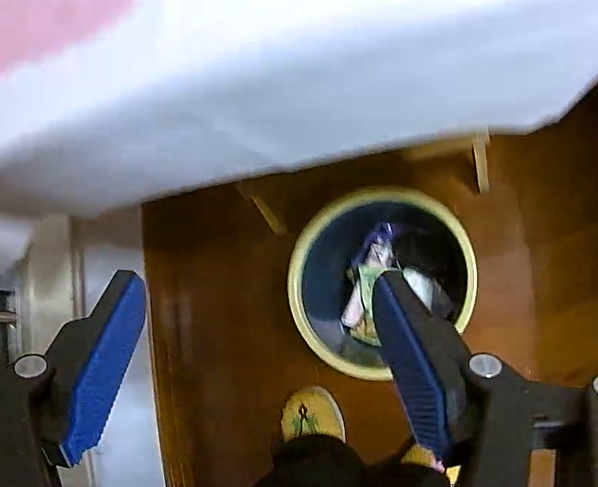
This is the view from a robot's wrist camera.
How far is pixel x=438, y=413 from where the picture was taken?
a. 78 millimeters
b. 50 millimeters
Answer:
a. 78 millimeters
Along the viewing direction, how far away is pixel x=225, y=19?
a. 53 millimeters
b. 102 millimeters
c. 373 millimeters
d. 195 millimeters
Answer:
d. 195 millimeters
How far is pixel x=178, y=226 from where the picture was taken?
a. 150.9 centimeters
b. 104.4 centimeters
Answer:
b. 104.4 centimeters
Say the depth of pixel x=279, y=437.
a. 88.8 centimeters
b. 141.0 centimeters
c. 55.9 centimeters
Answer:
a. 88.8 centimeters
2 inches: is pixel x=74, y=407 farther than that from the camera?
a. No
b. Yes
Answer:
b. Yes
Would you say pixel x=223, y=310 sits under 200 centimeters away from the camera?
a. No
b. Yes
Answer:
b. Yes
